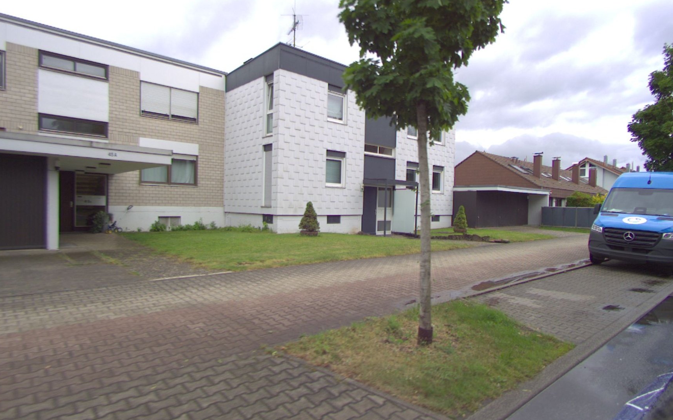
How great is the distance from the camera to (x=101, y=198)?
15.0 meters

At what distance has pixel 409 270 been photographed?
824cm

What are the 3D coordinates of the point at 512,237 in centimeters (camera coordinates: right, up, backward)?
(725, -108, -1618)

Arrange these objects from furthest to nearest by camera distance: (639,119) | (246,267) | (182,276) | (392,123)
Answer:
1. (639,119)
2. (246,267)
3. (182,276)
4. (392,123)

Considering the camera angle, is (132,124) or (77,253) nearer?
(77,253)

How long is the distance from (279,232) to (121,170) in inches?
241

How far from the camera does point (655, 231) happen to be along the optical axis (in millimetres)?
9319

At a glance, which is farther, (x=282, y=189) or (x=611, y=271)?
(x=282, y=189)

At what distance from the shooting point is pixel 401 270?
26.5ft

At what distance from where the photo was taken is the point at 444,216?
2296cm

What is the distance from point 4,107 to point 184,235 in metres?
7.30

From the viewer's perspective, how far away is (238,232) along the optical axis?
15.2m

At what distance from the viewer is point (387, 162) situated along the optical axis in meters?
19.4

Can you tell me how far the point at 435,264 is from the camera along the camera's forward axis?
9.04 m

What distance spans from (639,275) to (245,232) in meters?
12.2

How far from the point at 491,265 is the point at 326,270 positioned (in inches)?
166

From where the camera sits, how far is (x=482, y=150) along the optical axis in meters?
36.4

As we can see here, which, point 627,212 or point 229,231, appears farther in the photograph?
point 229,231

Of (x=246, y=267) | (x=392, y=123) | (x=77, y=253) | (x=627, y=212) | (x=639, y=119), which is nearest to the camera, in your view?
(x=392, y=123)

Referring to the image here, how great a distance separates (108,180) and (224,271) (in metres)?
10.6

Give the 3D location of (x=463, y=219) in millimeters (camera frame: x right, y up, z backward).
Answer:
(5999, -418, -18526)

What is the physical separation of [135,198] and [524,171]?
103 ft

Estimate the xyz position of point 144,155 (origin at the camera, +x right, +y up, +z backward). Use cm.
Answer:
(-511, 139, -1018)
